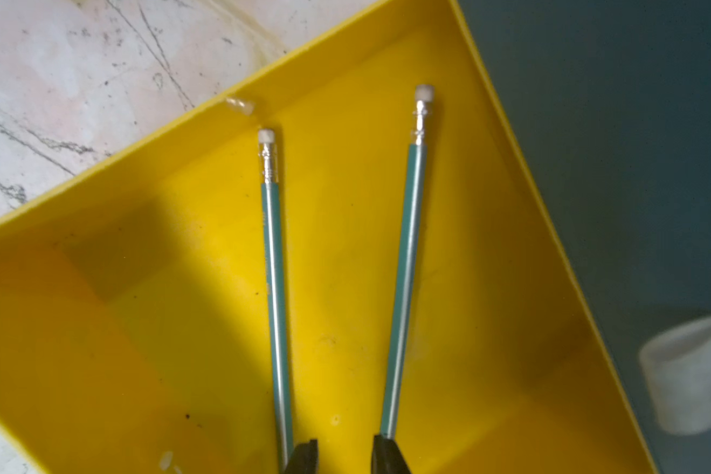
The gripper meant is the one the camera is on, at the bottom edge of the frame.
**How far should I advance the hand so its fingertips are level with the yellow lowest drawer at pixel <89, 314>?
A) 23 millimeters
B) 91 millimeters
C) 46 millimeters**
C

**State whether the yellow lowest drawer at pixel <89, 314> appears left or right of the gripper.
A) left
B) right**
A

